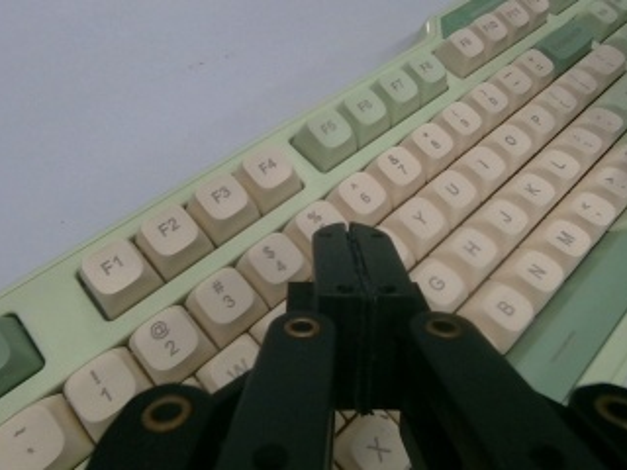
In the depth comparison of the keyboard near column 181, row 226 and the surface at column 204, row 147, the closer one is the keyboard near column 181, row 226.
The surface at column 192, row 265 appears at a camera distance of 13.1 centimetres.
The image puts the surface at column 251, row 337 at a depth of 12.0 centimetres.
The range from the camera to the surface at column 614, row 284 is 13.9 centimetres.
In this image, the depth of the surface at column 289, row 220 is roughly 14.3 centimetres.
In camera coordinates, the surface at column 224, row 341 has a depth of 11.8 centimetres.
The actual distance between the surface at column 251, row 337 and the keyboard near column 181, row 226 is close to 4.0 centimetres.
